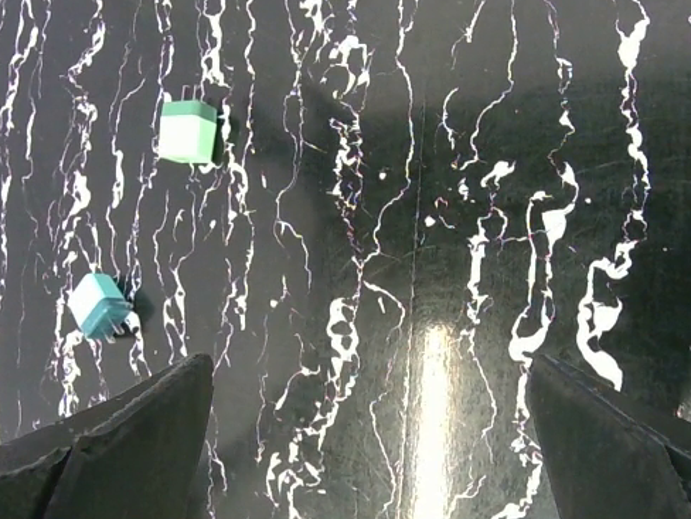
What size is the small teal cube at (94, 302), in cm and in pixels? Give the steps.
True size ≈ 5.2 cm
Endpoints: (80, 282), (115, 332)
Size in pixels = √((115 - 80)² + (332 - 282)²) = 61 px
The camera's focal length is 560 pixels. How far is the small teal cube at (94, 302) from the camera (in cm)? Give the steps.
Depth = focal length · true size / size in pixels = 560 · 5.2 / 61 = 47.7 cm
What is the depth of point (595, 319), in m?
0.318
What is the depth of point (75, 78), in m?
0.540
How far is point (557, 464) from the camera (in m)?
0.128
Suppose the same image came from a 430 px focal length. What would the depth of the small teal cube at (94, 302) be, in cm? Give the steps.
Depth = focal length · true size / size in pixels = 430 · 5.2 / 61 = 36.7 cm
